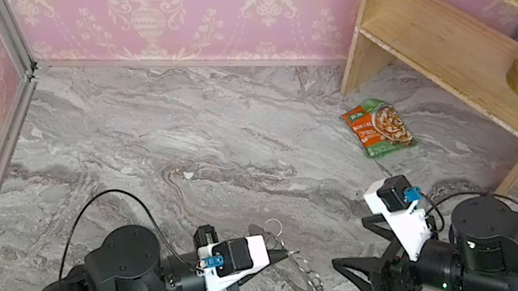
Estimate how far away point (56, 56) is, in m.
1.263
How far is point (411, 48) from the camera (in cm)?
96.9
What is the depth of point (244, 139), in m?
1.091
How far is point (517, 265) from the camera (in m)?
0.477
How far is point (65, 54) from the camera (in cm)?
126.1
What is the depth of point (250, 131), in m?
1.107
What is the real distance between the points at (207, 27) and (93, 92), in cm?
31.0
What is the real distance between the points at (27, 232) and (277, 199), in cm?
48.1
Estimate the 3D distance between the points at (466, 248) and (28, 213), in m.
0.800
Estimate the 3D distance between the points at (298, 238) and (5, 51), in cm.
81.1
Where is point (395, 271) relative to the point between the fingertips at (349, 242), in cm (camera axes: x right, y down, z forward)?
2.8, 0.6, -10.5
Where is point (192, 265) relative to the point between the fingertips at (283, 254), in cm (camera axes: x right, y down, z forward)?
-10.5, -0.4, -5.4
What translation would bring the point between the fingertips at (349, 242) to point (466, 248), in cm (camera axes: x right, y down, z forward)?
8.1, -3.6, -16.5
